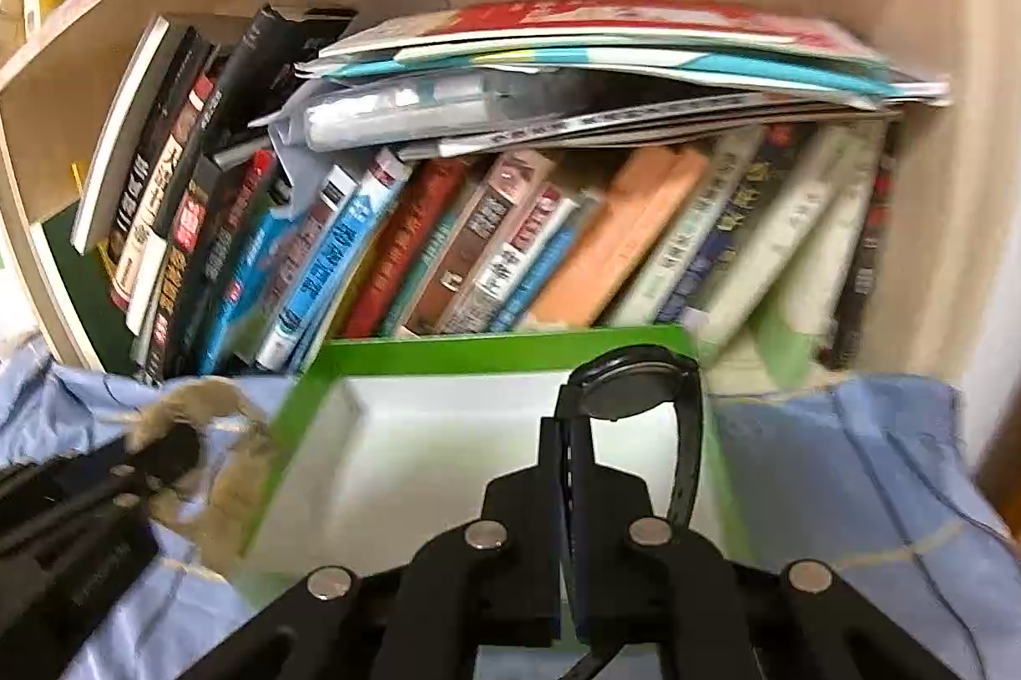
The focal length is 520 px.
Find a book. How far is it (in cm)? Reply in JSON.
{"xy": [656, 178], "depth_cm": 32.0}
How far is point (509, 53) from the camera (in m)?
0.22
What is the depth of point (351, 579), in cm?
6.1
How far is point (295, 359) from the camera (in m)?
0.41
